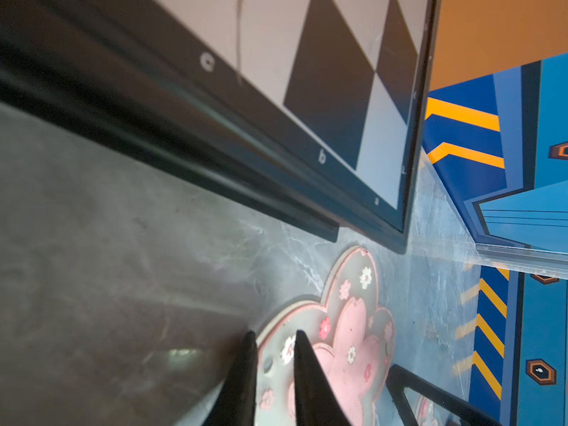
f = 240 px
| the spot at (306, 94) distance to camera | 2.3 inches |
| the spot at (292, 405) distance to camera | 4.6 inches |
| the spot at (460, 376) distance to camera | 18.1 inches |
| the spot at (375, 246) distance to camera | 7.0 inches |
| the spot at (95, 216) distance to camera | 2.4 inches |
